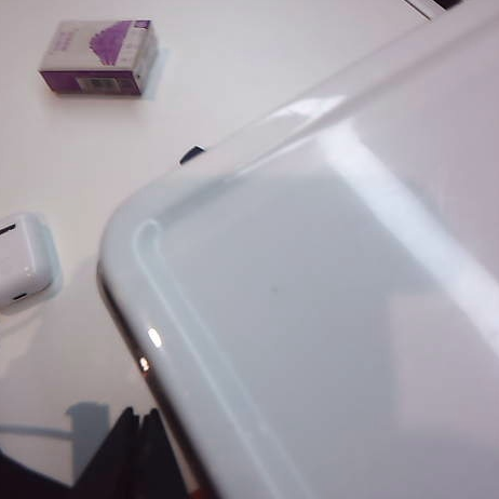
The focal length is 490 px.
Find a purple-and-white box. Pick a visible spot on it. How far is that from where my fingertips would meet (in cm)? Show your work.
Where the fingertips would meet: pixel (142, 429), depth ≈ 9.6 cm
Purple-and-white box: pixel (97, 55), depth ≈ 35.3 cm
Forward = object depth - fingertip depth = 35.3 - 9.6 = 25.7 cm
Right of the fingertips ≈ -5.6 cm
Down from the fingertips ≈ -16.8 cm
Straight-line distance = √(forward² + right² + down²) = √(25.7² + (-5.6)² + (-16.8)²) = 31.2 cm
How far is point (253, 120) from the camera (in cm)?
33.2
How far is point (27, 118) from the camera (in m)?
0.375
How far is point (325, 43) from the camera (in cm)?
35.6
